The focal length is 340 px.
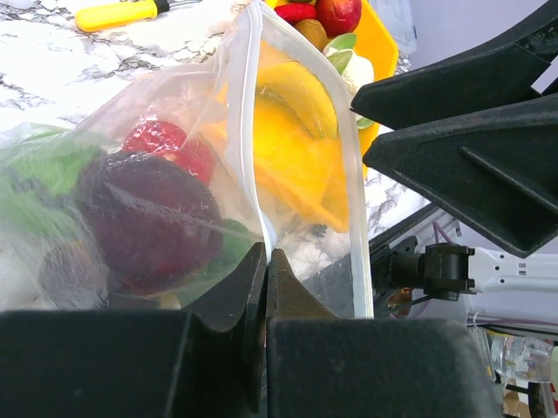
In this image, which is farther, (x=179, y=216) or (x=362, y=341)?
(x=179, y=216)

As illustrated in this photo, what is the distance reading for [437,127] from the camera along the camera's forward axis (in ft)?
0.418

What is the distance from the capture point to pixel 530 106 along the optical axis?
0.120 metres

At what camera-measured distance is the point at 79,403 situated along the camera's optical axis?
29 millimetres

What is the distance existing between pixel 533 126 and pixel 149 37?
373 mm

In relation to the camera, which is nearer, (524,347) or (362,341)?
(362,341)

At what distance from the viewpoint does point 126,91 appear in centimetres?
33.1

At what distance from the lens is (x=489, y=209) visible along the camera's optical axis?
5.68 inches

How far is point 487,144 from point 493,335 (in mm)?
1043

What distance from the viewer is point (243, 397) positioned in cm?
7.1

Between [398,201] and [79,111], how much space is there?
555mm

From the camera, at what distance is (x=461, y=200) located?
143mm

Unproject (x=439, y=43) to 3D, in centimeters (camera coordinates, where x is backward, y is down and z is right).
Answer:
(-73.0, -36.8, 34.2)

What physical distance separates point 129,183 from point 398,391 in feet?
0.718

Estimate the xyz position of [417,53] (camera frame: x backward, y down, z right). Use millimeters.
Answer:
(-766, -362, 308)

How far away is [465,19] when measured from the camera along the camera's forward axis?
0.685 meters

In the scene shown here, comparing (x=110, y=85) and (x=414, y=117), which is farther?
(x=110, y=85)

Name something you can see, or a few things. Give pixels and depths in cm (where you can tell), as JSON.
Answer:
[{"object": "yellow tray", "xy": [384, 44], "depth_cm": 58.8}, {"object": "zip-top bag", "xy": [210, 104]}]
